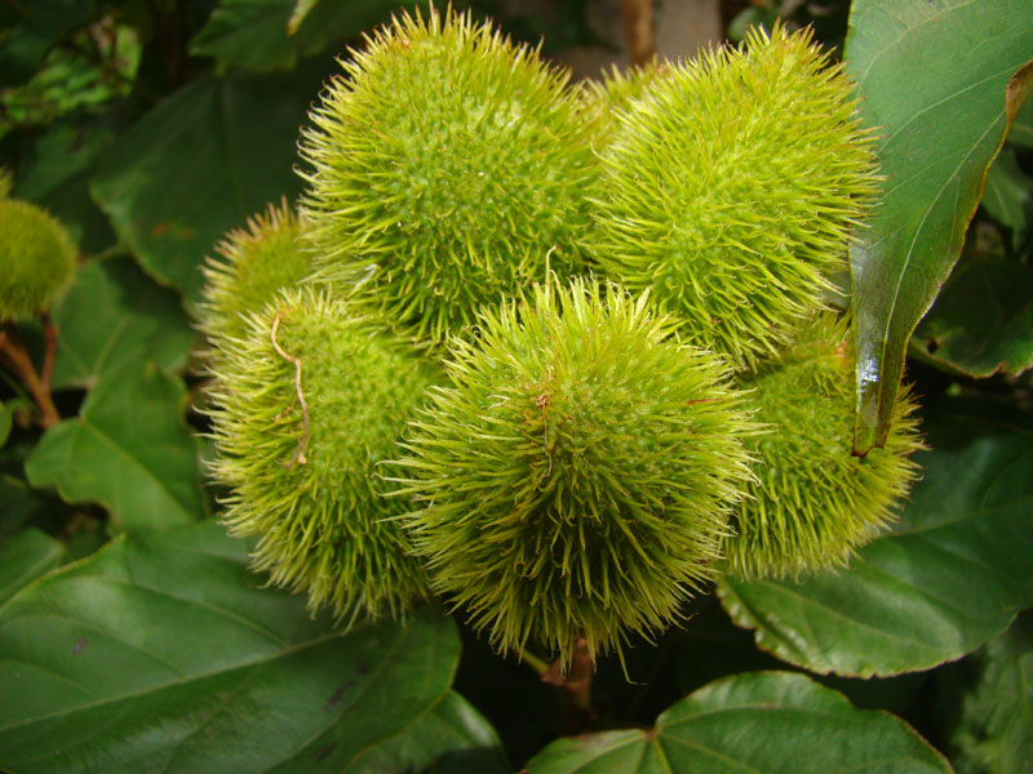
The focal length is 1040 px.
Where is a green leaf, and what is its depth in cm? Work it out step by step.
Position in the image: (212, 173)
Endpoints: (127, 243), (320, 62)
Size in pixels = sqrt((320 - 127)^2 + (243 - 62)^2) = 265 px
Actual size ≈ 4.5 cm
Depth = focal length * actual size / size in pixels = 1040 * 4.5 / 265 = 17.7 cm
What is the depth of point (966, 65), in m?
0.099
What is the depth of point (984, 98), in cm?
9.6
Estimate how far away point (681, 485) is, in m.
0.096
